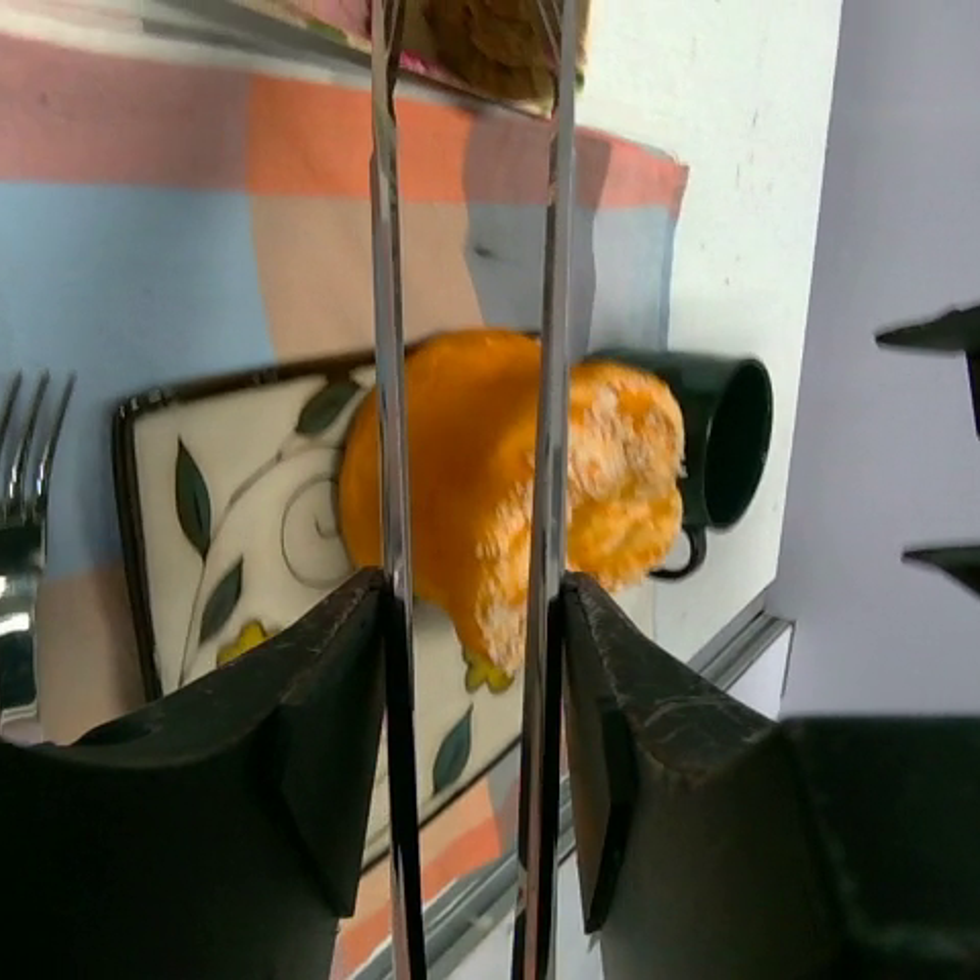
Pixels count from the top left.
The separation between the fingertips and the bread at (x=478, y=491) measures 9.4 cm.
